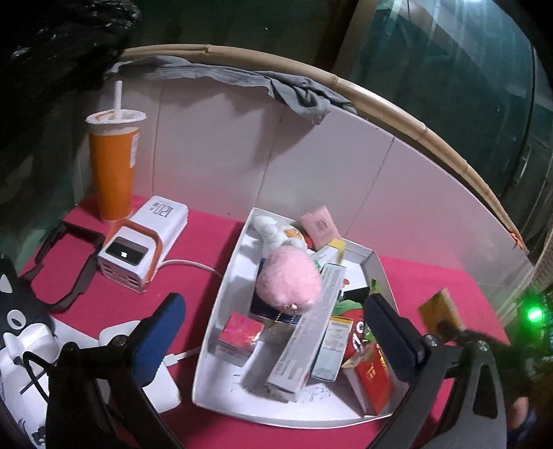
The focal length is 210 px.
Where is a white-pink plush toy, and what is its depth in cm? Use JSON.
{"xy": [289, 279], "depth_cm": 17.9}
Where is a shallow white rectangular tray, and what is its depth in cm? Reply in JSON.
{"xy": [225, 389], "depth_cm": 15.9}
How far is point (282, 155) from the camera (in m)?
0.324
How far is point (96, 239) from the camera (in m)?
0.202
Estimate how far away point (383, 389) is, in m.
0.164
